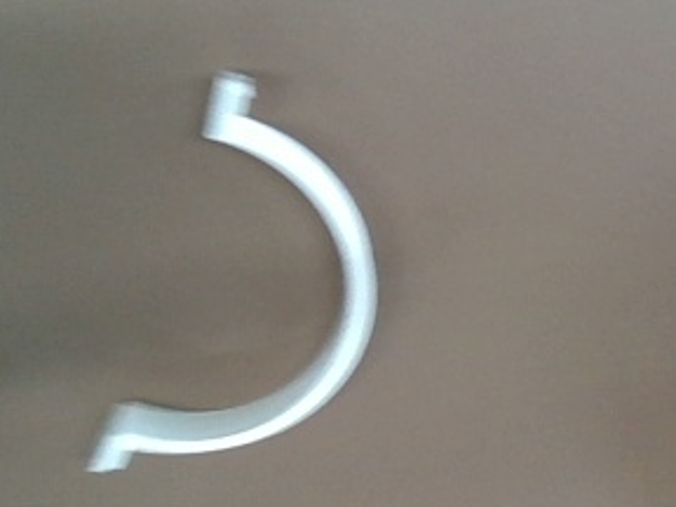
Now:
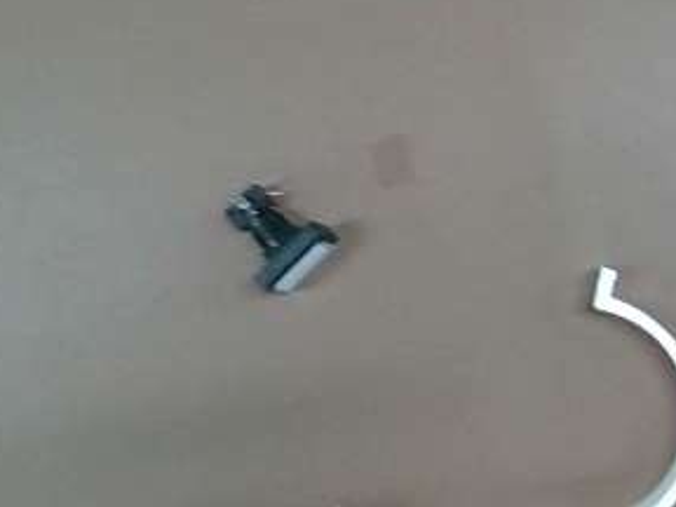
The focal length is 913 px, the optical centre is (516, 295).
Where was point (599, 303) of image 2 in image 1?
[223, 126]
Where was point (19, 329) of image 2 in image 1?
out of view
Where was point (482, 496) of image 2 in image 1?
[59, 379]
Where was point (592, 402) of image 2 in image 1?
[217, 259]
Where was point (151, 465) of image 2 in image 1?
out of view
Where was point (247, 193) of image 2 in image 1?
out of view
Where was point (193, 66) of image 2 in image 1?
out of view
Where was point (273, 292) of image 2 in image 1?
out of view
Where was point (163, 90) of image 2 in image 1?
out of view
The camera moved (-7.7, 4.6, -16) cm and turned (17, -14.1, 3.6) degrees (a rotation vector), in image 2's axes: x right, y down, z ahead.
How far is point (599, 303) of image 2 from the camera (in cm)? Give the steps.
In image 1: (223, 126)
Lens distortion: small
Without the rotation = (223, 126) rotated by (-17, 14.1, -3.6) degrees = (459, 413)
Shift in x = 459 - 599 = -140 px
Pixels from centre = 459 - 516 = -57 px
Depth = (focal length * move right - pixels from centre * move ahead) / shift = (913 * (-7.7) - (-57) * (-16)) / (-140) = (-7030.1 - 912) / (-140) = -7942.1 / (-140) = 56.7 cm
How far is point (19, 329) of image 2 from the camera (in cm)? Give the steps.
In image 1: out of view, so can't triangulate
Depth by eye ≈ 57.7 cm
